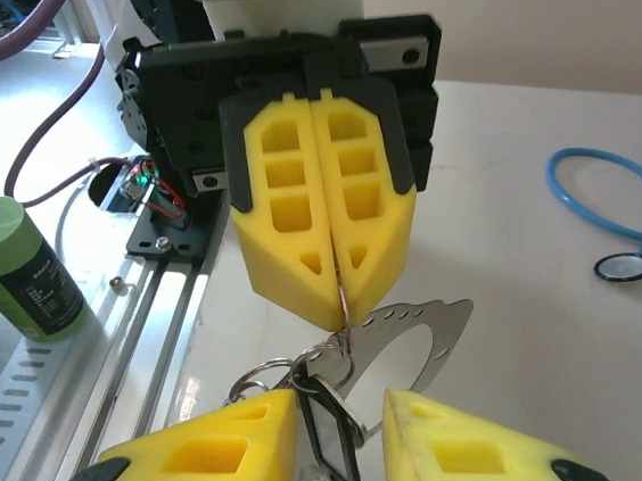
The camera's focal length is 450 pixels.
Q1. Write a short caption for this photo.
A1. Two yellow-fingered robot grippers meet over a pale work surface.

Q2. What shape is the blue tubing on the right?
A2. It curves round in a loop.

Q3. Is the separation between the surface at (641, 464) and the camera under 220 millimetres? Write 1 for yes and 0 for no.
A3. 0

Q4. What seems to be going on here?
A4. A robot gripper is holding up a bunch of metal rings and attached items while a second gripper reaches toward it.

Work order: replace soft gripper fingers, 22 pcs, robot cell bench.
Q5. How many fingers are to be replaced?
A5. 22 pcs

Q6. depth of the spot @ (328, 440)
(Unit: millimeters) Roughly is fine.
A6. 126

